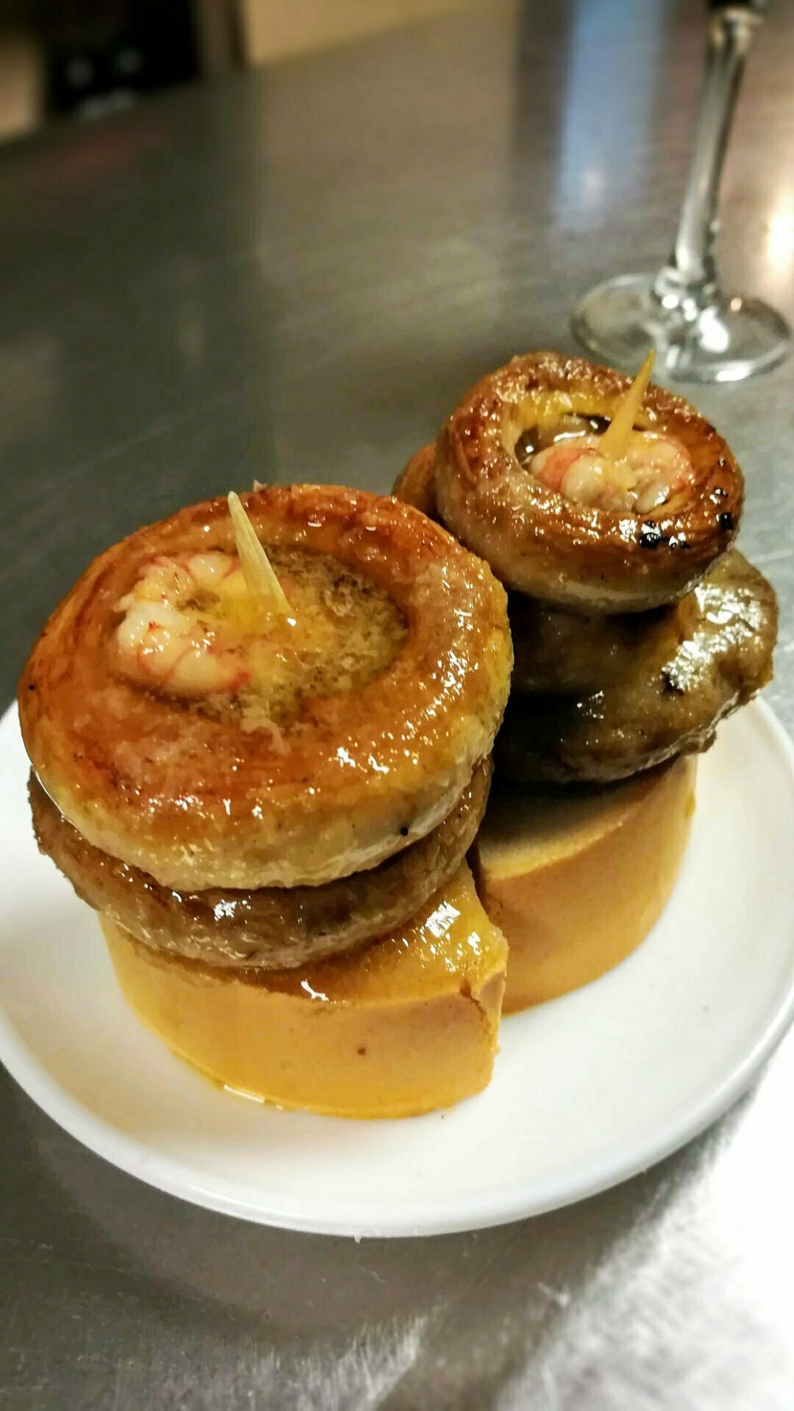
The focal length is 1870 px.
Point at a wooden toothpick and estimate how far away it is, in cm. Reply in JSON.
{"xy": [256, 562], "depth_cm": 24.5}
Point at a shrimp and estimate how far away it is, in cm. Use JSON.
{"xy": [614, 476], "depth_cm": 27.2}
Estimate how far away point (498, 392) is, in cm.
28.3
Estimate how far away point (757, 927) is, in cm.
28.5
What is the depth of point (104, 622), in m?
0.253
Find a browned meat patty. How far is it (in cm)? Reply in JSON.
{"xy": [263, 907], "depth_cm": 24.2}
